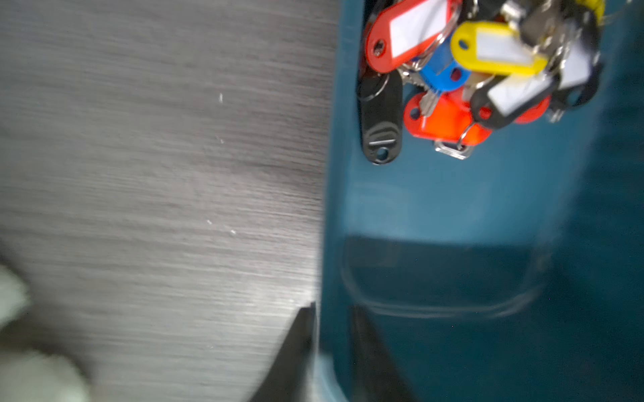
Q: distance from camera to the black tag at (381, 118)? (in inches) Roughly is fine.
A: Maybe 4 inches.
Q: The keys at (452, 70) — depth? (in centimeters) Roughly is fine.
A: I'd estimate 10 centimeters.
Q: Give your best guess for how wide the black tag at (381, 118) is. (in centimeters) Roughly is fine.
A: The black tag at (381, 118): about 2 centimeters.
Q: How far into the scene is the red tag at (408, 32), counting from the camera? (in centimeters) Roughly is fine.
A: I'd say 9 centimeters.
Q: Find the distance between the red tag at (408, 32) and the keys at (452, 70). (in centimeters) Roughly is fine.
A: Looks like 3 centimeters.
